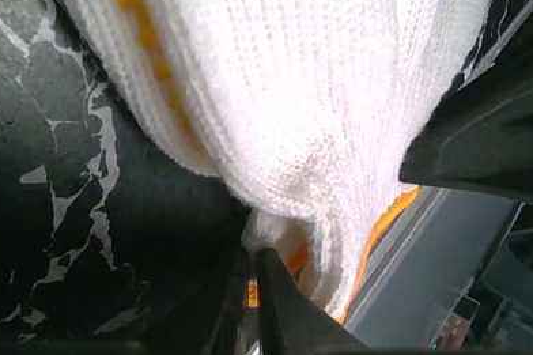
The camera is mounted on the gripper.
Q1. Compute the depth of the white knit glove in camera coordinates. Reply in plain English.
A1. The estimated depth of the white knit glove from the camera is 8.1 centimetres.

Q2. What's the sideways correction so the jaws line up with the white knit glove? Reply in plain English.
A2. Taken left-right from the claw, the white knit glove is located 0.5 centimetres to the right.

